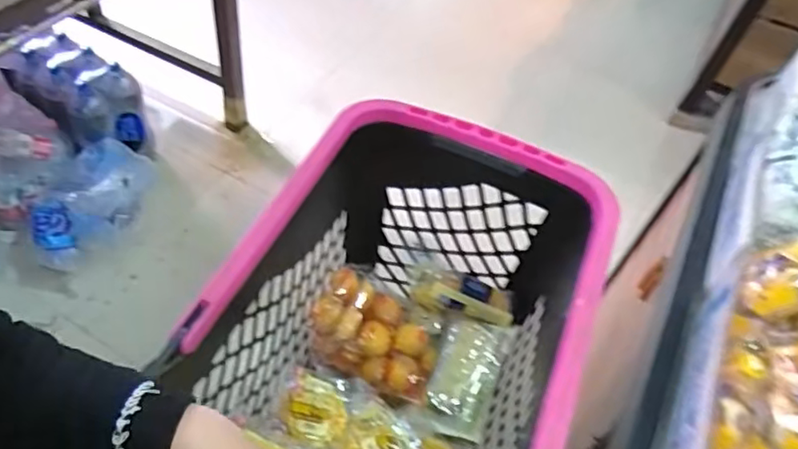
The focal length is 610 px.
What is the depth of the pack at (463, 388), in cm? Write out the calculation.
Edge pixels: (481, 322), (446, 436)
Actual size ≈ 17.1 cm
Size in the image = √((481 - 446)² + (436 - 322)²) = 119 px
Distance = focal length · actual size / size in the image = 610 · 17.1 / 119 = 87.7 cm
